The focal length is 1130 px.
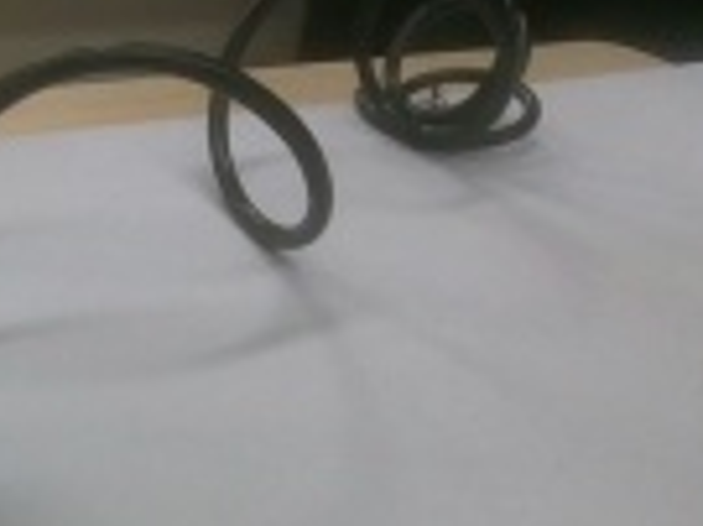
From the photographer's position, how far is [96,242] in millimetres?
347

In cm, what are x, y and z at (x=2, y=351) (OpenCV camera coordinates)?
(-9.1, 2.3, 28.4)

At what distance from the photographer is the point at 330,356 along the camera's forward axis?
314mm

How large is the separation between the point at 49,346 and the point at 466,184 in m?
0.205

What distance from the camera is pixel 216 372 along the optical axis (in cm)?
29.7

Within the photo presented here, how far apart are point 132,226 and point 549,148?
0.685 feet

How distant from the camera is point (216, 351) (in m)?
0.305

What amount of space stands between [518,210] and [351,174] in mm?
62

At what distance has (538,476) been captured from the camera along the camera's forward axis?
0.929ft

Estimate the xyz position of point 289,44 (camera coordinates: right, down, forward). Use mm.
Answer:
(-107, -343, 1833)

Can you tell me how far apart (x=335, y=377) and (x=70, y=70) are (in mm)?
106

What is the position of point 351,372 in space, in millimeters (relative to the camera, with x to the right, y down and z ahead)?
(-1, 30, 310)

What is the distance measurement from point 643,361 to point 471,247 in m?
0.075

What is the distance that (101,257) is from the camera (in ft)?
1.111

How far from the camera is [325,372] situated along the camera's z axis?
1.009ft

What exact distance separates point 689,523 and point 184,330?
13.7 centimetres

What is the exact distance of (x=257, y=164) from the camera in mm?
428

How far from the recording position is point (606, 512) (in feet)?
0.904
